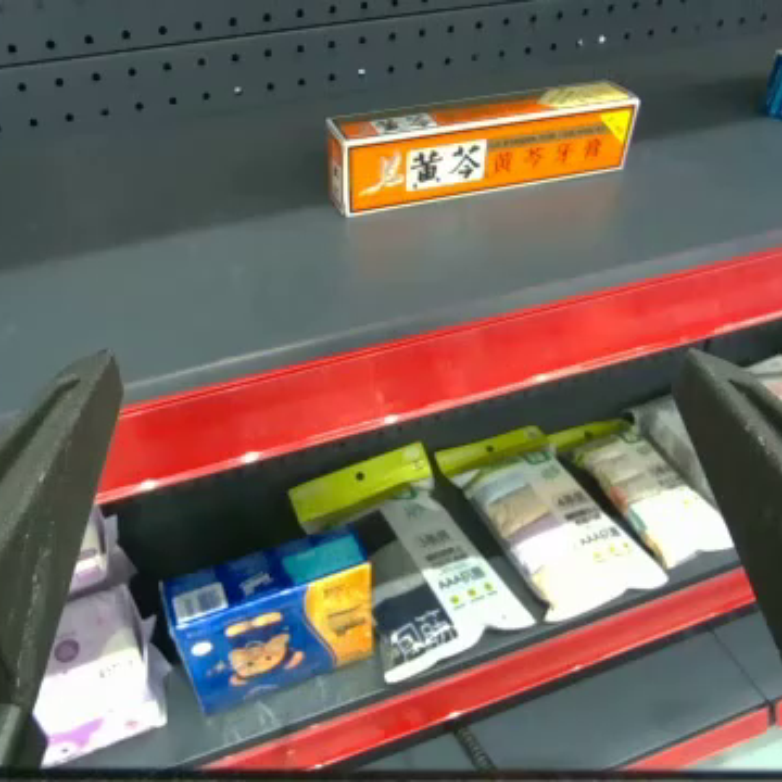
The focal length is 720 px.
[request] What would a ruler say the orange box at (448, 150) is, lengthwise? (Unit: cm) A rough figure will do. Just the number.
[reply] 19
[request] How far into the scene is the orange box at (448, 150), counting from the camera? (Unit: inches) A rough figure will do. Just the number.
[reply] 16
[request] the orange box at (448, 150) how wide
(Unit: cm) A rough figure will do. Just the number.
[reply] 5
